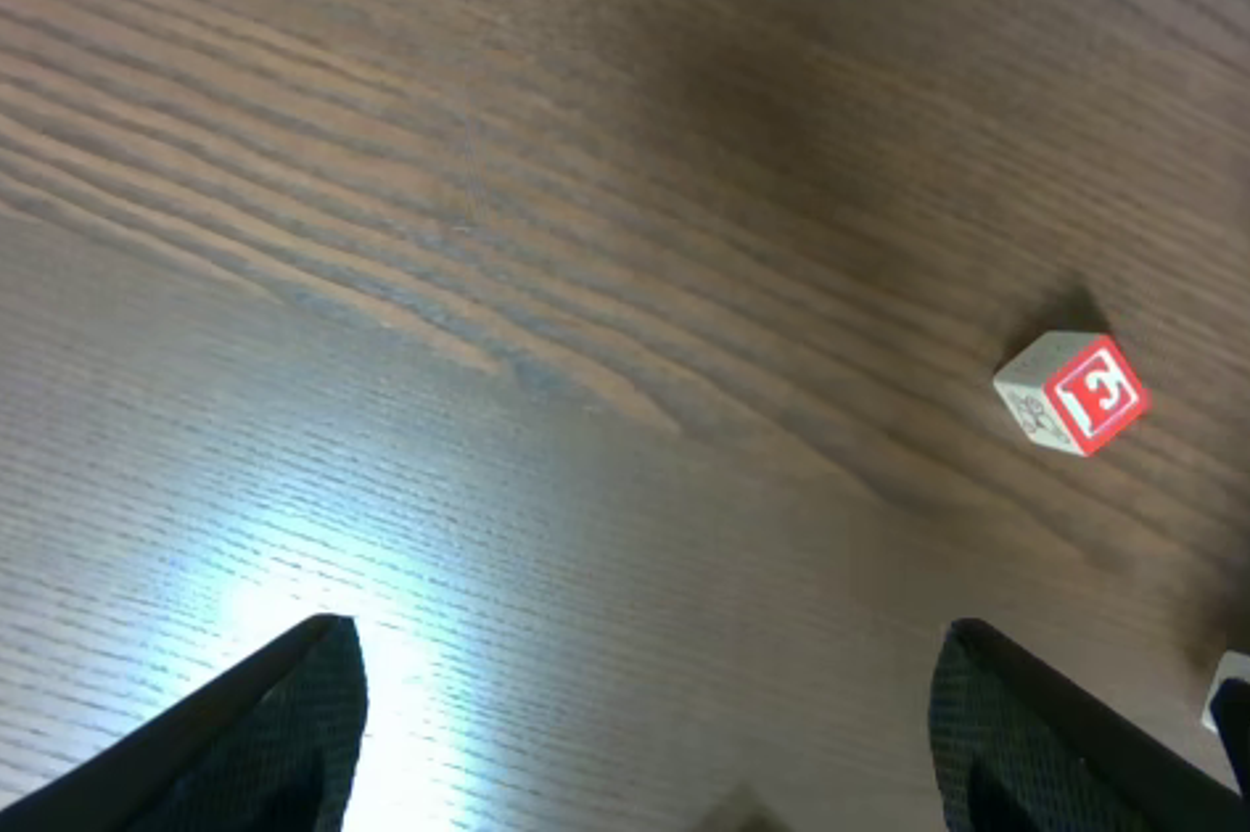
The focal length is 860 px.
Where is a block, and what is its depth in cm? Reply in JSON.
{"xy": [1071, 392], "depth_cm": 27.9}
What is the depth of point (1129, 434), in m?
0.316
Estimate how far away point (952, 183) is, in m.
0.301
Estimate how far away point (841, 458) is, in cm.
30.1
